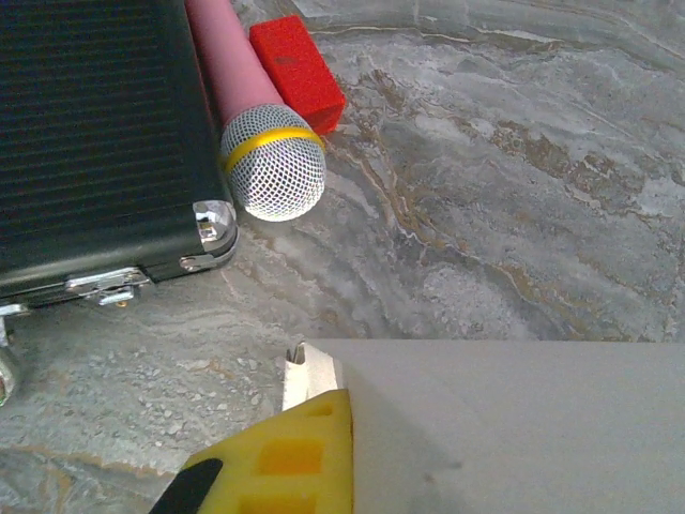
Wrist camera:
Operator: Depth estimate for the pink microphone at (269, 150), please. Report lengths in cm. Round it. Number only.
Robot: 19
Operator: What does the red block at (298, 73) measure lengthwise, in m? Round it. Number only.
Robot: 0.07
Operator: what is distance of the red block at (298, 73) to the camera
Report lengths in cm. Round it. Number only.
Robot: 22
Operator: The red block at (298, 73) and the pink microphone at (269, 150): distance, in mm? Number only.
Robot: 64
